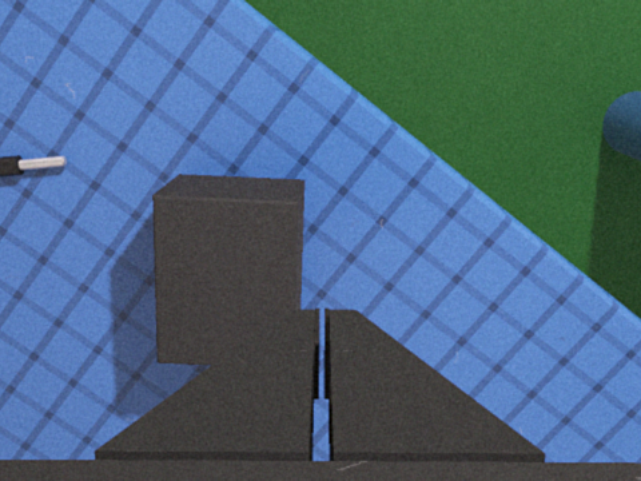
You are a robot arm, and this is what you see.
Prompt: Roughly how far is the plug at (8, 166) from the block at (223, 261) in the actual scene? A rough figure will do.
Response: 0.10 m

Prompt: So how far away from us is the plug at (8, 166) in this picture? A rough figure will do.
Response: 0.27 m

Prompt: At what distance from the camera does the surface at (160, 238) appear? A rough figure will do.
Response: 0.24 m

